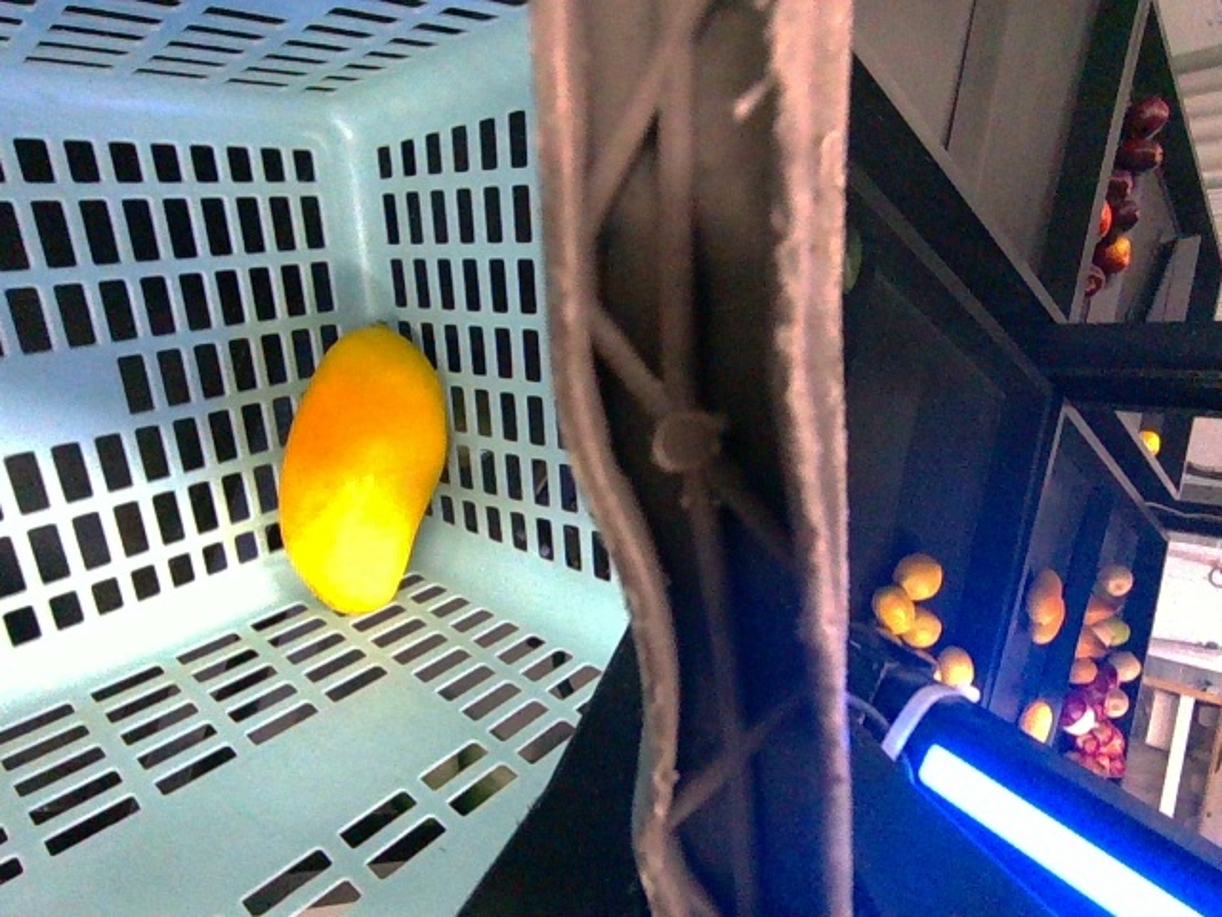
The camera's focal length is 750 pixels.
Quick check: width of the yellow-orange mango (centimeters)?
Approximately 5.9 centimetres.

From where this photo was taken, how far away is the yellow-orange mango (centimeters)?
Approximately 28.5 centimetres.

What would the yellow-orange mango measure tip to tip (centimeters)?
Approximately 10.8 centimetres.

